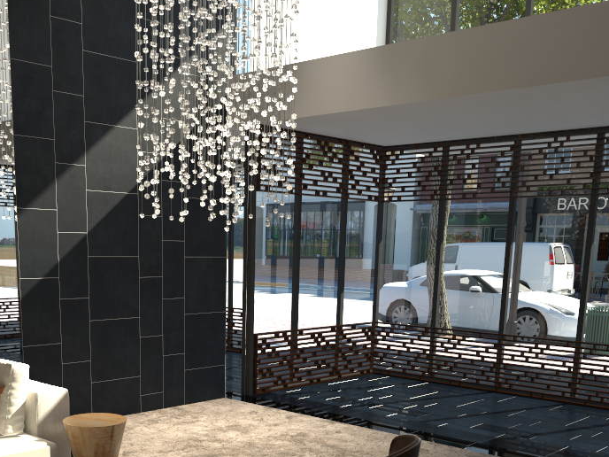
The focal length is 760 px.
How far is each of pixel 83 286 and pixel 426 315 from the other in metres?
4.44

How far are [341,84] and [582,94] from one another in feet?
6.76

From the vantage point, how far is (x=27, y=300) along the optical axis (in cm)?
618

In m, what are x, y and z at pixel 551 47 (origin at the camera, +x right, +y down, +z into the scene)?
(1.79, -1.27, 6.18)

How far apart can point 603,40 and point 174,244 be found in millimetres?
3887

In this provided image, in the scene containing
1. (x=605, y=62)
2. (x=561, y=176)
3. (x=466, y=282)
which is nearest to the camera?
(x=605, y=62)

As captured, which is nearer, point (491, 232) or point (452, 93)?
point (452, 93)

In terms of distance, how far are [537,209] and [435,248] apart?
1274mm

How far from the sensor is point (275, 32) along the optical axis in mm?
6620

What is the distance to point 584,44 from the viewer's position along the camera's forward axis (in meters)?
6.02

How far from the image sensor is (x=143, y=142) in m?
7.15

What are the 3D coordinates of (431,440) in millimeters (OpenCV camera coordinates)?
(1088, 1776, 6343)

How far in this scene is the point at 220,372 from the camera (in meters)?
7.85

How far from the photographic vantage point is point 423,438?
640 cm

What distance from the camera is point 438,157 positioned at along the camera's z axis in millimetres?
9367

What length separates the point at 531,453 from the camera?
6042 millimetres

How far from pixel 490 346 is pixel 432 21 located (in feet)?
12.3

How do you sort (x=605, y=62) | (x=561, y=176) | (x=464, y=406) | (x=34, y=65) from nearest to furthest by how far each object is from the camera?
(x=605, y=62) < (x=34, y=65) < (x=464, y=406) < (x=561, y=176)

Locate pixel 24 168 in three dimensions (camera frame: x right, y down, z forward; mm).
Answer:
(-2239, -472, 6221)

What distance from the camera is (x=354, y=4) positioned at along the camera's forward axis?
9.48 metres

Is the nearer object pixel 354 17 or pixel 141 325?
pixel 141 325

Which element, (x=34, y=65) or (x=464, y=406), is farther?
(x=464, y=406)

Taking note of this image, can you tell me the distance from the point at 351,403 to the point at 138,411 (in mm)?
2232
